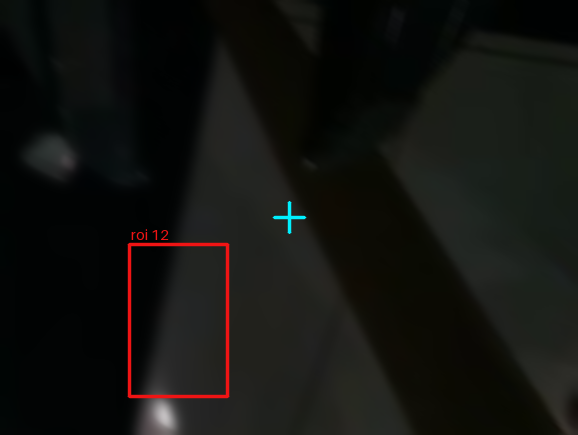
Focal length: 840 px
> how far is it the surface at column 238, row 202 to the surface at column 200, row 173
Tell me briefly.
About 5.1 centimeters apart.
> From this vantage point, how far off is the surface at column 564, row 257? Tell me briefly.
The surface at column 564, row 257 sits about 95.1 centimeters away.
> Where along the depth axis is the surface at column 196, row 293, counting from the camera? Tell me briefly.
That's 89.0 centimeters.
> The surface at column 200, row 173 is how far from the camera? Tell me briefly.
It's 82.1 centimeters away.
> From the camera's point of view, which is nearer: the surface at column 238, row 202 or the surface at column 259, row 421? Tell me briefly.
It looks like the surface at column 238, row 202 is nearer.
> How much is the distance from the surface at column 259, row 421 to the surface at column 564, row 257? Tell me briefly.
38.3 centimeters or so.
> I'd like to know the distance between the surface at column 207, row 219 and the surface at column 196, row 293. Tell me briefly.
About 9.0 centimeters, straight-line.
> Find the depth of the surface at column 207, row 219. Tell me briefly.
Estimated at 84.8 centimeters.
